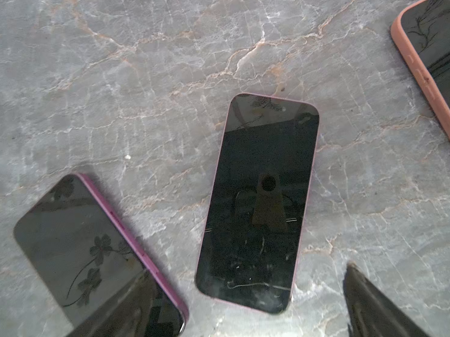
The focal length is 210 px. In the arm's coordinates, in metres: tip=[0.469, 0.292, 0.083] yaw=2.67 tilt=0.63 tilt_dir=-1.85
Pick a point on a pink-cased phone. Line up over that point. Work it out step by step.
Pink-cased phone: pixel (85, 180)
Where the gripper would land: (256, 250)
Error right in the image ≈ -0.135 m
Error up in the image ≈ 0.049 m
Image right, in the arm's axes = (cos(yaw), sin(yaw)) = (cos(2.67), sin(2.67)) = (-0.891, 0.454)
Image up, in the arm's axes = (-sin(yaw), cos(yaw)) = (-0.454, -0.891)
Move = error right · image right + error up · image up = -0.135 · (-0.891, 0.454) + 0.049 · (-0.454, -0.891) = (0.098, -0.105) m
New position = tip + move = (0.469, 0.292) + (0.098, -0.105) = (0.567, 0.187) m
Distance to move = √(0.098² + (-0.105)²) = 0.144 m
Lined up already (within 0.02 m)? 0.144 ≥ 0.02, so no
